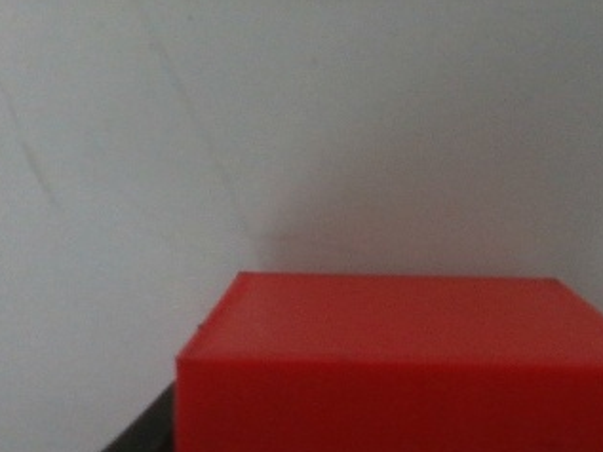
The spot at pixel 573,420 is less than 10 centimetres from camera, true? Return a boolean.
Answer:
true
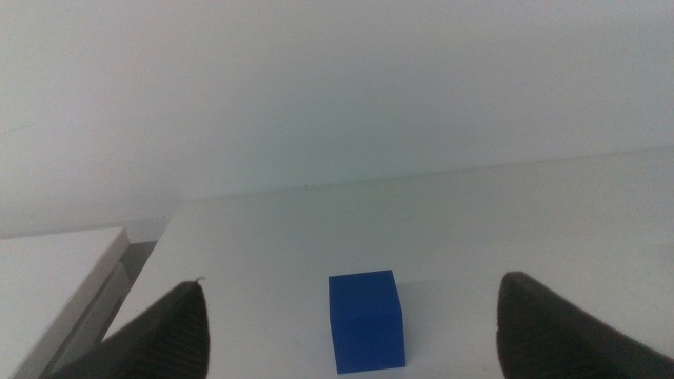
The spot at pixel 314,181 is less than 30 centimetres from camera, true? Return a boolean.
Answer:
false
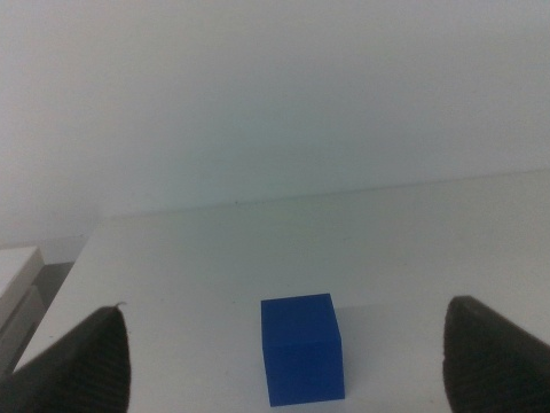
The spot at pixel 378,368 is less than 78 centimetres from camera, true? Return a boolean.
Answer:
true
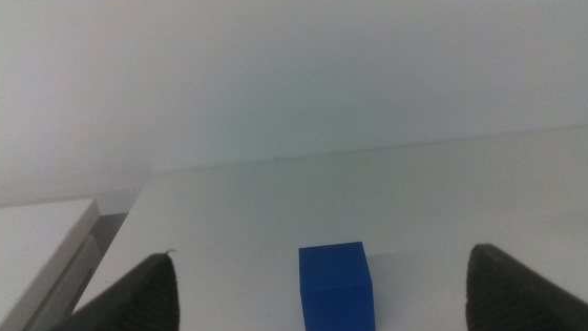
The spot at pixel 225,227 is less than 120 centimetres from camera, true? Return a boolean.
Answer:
true
